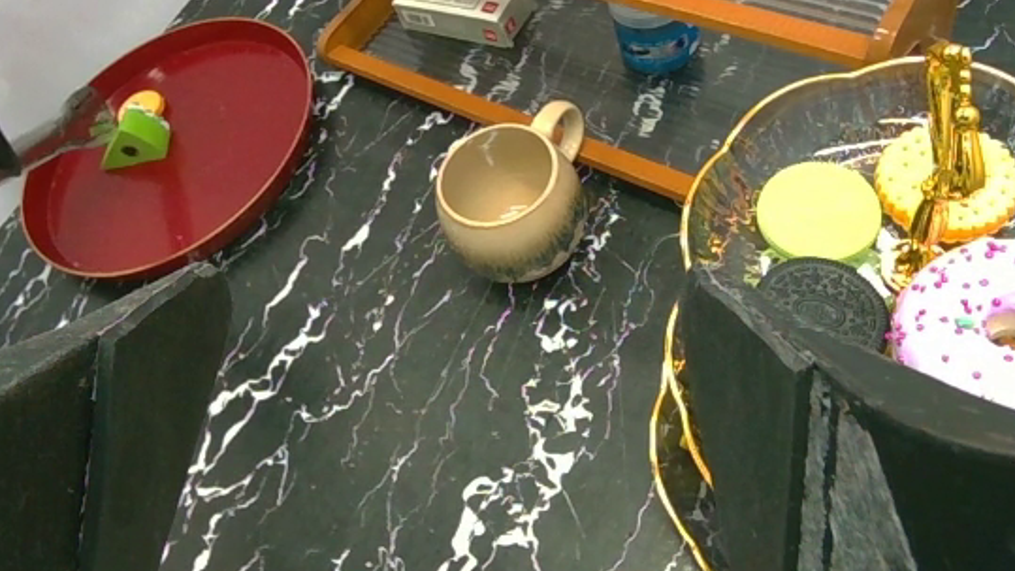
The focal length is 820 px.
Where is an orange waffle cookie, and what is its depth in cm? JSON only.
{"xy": [908, 157], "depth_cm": 30.0}
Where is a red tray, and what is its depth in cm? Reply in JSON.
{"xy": [127, 223], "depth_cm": 74.0}
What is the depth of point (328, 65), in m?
0.792
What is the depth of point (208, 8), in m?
0.908
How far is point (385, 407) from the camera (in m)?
0.567
